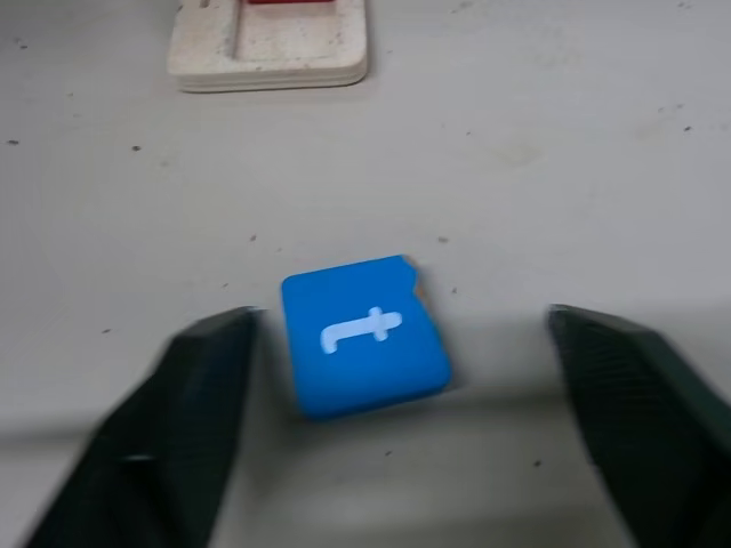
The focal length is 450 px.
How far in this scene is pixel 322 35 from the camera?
137 millimetres

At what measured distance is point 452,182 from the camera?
0.116m

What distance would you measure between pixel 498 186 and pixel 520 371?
0.157 ft

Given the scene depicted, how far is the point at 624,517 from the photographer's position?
69 millimetres

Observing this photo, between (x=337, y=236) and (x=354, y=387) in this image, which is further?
(x=337, y=236)

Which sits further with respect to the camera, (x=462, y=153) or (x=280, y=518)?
(x=462, y=153)

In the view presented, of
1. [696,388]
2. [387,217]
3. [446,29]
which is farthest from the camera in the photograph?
[446,29]

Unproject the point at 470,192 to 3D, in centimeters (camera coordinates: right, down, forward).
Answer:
(2.8, -2.1, 11.5)

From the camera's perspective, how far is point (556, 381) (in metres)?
0.092

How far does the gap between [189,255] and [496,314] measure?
7.2 cm

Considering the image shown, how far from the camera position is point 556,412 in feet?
0.292

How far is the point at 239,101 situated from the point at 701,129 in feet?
0.421

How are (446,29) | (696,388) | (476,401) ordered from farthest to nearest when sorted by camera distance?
1. (446,29)
2. (476,401)
3. (696,388)

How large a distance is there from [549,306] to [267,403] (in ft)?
0.211

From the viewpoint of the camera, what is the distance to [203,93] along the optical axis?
13.3 cm

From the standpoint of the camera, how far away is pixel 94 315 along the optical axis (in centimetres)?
10.1

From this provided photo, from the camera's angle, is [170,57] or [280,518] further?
[170,57]

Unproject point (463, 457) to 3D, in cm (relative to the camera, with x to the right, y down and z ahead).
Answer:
(1.9, 3.5, 8.5)

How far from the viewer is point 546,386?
0.092m

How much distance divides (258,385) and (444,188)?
0.065 m

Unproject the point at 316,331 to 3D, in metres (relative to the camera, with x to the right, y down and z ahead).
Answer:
(-0.009, 0.012, 0.090)

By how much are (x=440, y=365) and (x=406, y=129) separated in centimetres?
6.8

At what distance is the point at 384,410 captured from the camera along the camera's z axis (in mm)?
91
